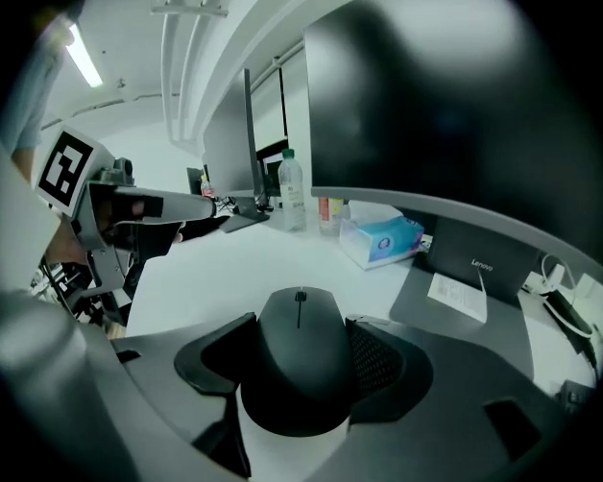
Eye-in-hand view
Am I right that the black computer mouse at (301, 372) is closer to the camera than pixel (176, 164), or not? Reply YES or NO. YES
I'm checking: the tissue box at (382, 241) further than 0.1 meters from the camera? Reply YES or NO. YES
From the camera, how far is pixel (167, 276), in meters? 0.252 meters
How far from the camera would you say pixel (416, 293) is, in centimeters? 15.4 centimeters
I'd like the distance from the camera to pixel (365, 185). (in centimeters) 16.0 centimeters
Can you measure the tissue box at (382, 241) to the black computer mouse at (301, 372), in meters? 0.196 meters
